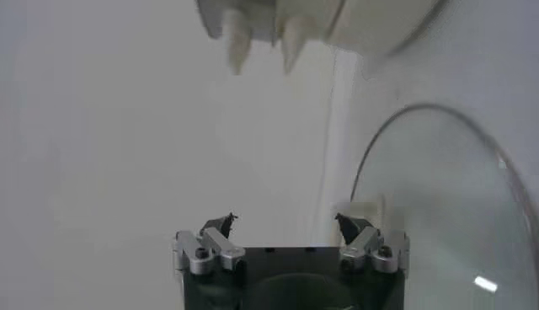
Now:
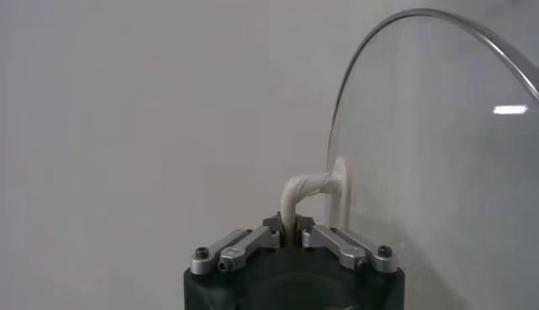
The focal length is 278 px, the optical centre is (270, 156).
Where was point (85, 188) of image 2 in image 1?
out of view
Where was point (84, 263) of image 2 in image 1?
out of view
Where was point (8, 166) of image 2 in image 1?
out of view
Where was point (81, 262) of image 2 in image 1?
out of view
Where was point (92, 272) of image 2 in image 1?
out of view
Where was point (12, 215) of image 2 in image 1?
out of view
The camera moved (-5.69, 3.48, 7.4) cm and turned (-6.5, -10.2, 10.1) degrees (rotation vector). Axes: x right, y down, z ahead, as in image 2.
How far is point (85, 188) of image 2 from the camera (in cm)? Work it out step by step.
Match in image 1: out of view, so can't triangulate
Depth ~ 45.0 cm
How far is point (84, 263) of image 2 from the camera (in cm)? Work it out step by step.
Match in image 1: out of view, so can't triangulate
Depth ~ 45.2 cm
